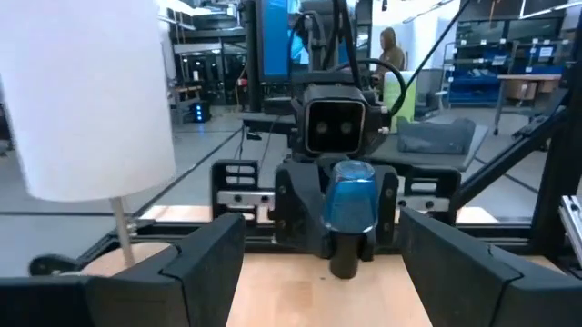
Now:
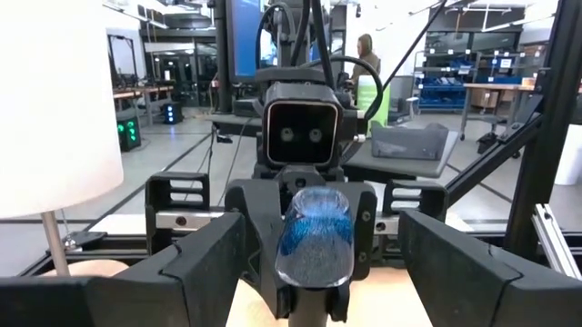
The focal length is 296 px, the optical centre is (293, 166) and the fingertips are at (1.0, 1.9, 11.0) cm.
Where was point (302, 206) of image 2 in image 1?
[342, 171]
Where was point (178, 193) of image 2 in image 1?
[233, 177]
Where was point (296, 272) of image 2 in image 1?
[337, 221]
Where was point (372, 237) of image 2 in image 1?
[394, 210]
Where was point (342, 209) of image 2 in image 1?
[369, 175]
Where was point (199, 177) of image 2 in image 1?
[251, 163]
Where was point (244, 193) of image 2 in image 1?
[289, 174]
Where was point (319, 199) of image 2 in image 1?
[353, 168]
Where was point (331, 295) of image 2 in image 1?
[361, 243]
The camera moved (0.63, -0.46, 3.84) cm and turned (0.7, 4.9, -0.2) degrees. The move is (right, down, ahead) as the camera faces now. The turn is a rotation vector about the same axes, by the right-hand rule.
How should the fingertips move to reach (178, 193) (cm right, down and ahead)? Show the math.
Same point in image 1: (233, 177)
Lens distortion: small
Corrected for the turn = (233, 177) rotated by (-0.7, -4.9, 0.2) degrees = (206, 181)
Disparity in x = 206 − 178 = 28 px
Pixels from centre = 206 − 293 = -87 px
Depth = (focal length × move right − pixels from centre × move ahead) / disparity = (296 × 0.63 − (-87) × 3.84) / 28 = (186.48 − (-334.08)) / 28 = 520.56 / 28 = 18.6 cm
Right of the camera = (x − centre x) × depth / focal length = (178 − 293) × 18.6 / 296 = -7.2 cm
Down from the camera = (y − centre y) × depth / focal length = (193 − 166) × 18.6 / 296 = 1.7 cm
From the fingertips = (right, down, depth) − fingertips = (-7.2, 1.7, 18.6) − (1.0, 1.9, 11.0) = (-8.2, -0.2, 7.6) cm
Between the fingers? no
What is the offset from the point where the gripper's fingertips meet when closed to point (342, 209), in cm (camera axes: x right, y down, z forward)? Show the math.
Same point in image 1: (369, 175)
Lens distortion: small, but the parallax is too slight for a reliable depth
Depth ≈ 9.1 cm
Right of the camera = (x − centre x) × depth / focal length = (342 − 293) × 9.1 / 296 = 1.5 cm
Down from the camera = (y − centre y) × depth / focal length = (209 − 166) × 9.1 / 296 = 1.3 cm
From the fingertips = (right, down, depth) − fingertips = (1.5, 1.3, 9.1) − (1.0, 1.9, 11.0) = (0.5, -0.6, -1.9) cm
Between the fingers? maybe
